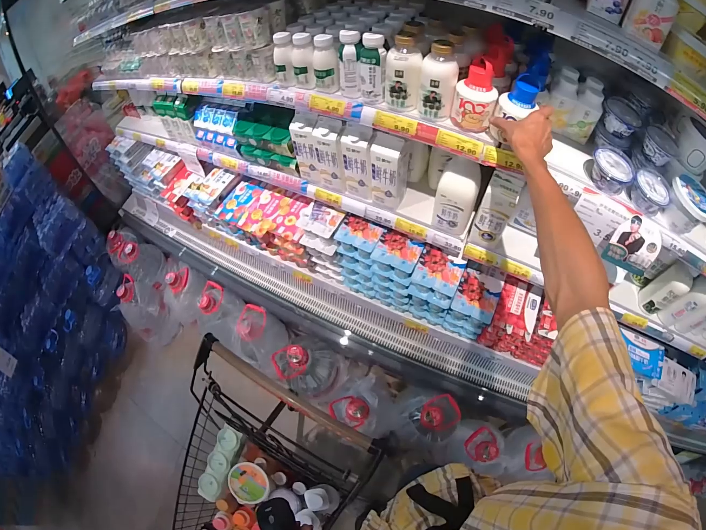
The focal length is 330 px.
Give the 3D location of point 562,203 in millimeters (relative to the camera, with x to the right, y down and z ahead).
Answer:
(253, -80, 344)

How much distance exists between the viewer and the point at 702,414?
69.2cm

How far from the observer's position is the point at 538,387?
0.920 ft

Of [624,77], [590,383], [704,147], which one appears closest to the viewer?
[590,383]

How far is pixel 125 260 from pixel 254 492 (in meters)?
1.34

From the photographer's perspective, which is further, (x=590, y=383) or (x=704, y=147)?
(x=704, y=147)

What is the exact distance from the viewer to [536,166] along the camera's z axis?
400 millimetres

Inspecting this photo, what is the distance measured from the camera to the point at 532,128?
17.09 inches

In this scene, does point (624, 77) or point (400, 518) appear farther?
point (624, 77)

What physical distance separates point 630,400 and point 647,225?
0.47 metres

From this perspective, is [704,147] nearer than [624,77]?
Yes

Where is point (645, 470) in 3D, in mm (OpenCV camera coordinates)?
(177, 132, 117)

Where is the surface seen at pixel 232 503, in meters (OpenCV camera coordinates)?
(-0.390, 0.665, 0.732)

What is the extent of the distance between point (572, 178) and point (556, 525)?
1.907ft

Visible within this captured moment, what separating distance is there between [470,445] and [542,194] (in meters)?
0.91

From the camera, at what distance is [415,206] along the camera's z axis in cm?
88.2

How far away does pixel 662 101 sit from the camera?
48.0cm

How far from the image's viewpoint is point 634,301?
708 mm

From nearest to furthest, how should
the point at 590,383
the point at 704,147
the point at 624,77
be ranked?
the point at 590,383
the point at 704,147
the point at 624,77

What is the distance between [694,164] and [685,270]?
300 mm

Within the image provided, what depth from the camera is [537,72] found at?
465mm

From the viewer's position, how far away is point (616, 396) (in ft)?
0.57

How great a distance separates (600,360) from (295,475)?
34.92 inches
